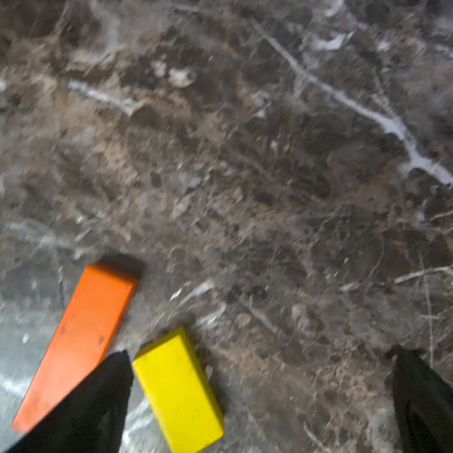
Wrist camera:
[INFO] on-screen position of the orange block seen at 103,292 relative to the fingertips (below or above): above
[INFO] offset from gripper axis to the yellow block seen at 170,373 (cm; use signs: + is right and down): -5.0, 7.8
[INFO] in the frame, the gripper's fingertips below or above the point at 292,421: above
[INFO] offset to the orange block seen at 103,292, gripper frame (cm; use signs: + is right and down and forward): -8.8, 3.7, 6.9
